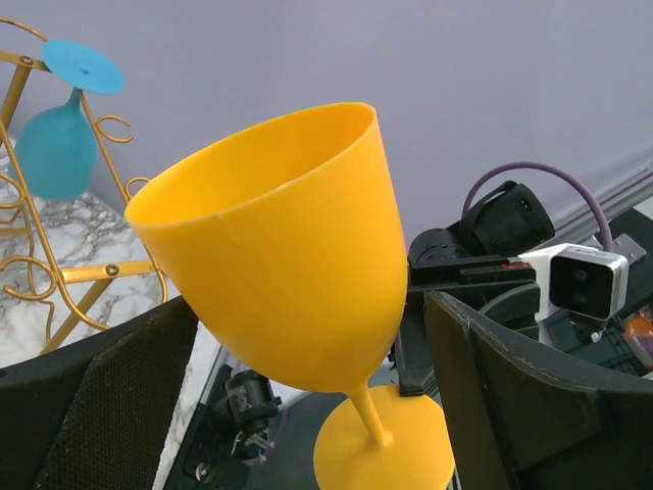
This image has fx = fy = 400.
> Robot, how far forward along the approach axis is the gold rack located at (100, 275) from your fingertips? Measure in centimeters. Spell it out.
ten centimetres
> Should the end effector go left or right so it's aligned with the base disc?
right
> Is the gripper to the left of the curled hook located at (98, 123) in the image?
no
